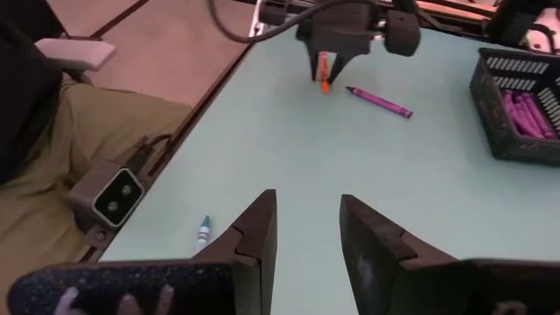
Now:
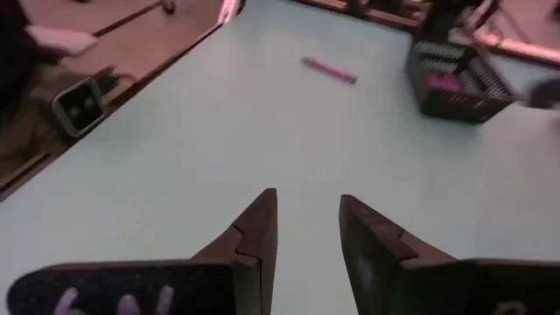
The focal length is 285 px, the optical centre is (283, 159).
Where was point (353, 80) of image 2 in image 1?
[409, 115]
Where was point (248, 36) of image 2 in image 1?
[283, 57]
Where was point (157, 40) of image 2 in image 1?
[178, 19]
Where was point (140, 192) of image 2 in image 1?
hidden
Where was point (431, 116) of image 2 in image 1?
[504, 160]
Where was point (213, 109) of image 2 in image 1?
[255, 172]
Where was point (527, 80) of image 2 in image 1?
out of view
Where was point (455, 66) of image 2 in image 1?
[534, 81]
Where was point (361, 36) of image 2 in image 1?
hidden
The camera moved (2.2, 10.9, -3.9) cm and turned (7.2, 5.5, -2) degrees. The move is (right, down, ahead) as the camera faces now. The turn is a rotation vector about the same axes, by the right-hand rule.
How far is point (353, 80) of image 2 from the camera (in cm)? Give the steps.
In image 1: (409, 115)
Lens distortion: small
With the camera's turn undone = (409, 115) rotated by (-7.2, -5.5, 2) degrees = (377, 156)
Shift in y = 156 − 80 = 76 px
Pixels from centre = 156 − 159 = -3 px
Depth = (focal length × move down − pixels from centre × move ahead) / shift = (285 × 10.9 − (-3) × (-3.9)) / 76 = (3106.5 − 11.7) / 76 = 3094.8 / 76 = 40.7 cm
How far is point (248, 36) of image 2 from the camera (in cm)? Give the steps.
In image 1: (283, 57)
Lens distortion: small
With the camera's turn undone = (283, 57) rotated by (-7.2, -5.5, 2) degrees = (259, 95)
Shift in y = 95 − 36 = 59 px
Pixels from centre = 95 − 159 = -64 px
Depth = (focal length × move down − pixels from centre × move ahead) / shift = (285 × 10.9 − (-64) × (-3.9)) / 59 = (3106.5 − 249.6) / 59 = 2856.9 / 59 = 48.4 cm
